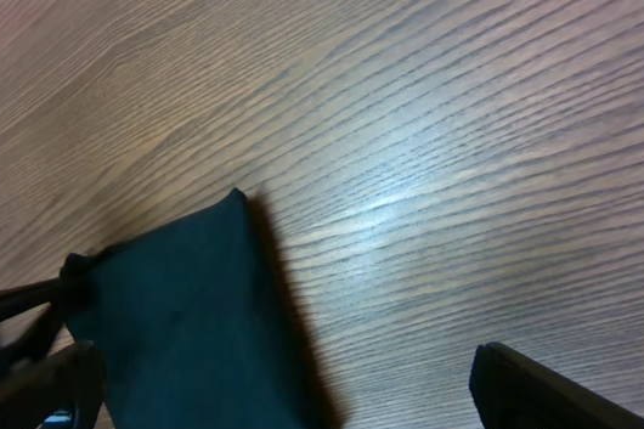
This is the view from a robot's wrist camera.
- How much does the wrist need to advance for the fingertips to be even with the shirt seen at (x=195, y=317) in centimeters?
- 17.2cm
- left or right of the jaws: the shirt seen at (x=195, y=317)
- left
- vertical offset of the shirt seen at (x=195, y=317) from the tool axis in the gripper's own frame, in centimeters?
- down by 12.6cm
